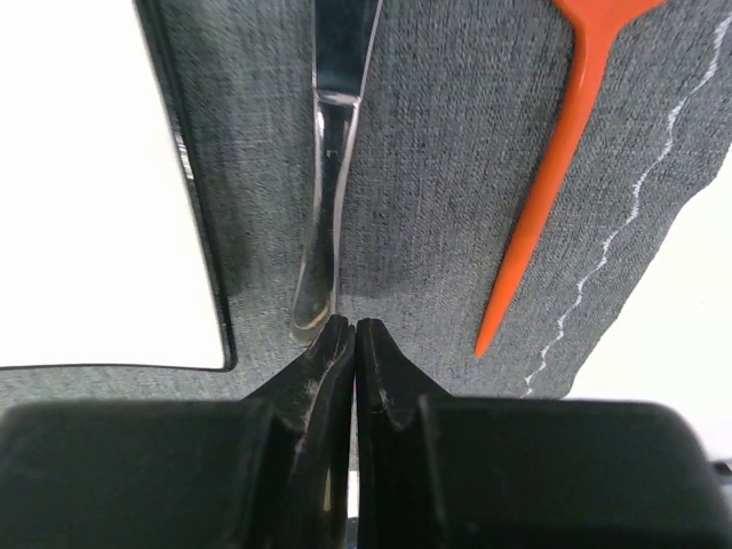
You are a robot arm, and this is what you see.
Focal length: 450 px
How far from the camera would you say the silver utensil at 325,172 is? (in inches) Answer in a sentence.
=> The silver utensil at 325,172 is at a depth of 4.8 in.
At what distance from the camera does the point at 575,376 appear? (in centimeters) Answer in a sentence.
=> Seen from the camera, the point at 575,376 lies at a depth of 22.1 cm.
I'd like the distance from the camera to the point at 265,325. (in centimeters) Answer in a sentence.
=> In this image, the depth of the point at 265,325 is roughly 16.4 cm.
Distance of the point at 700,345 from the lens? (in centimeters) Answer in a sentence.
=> The estimated depth of the point at 700,345 from the camera is 22.2 cm.
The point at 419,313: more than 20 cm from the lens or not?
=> no
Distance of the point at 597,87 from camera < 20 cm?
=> yes
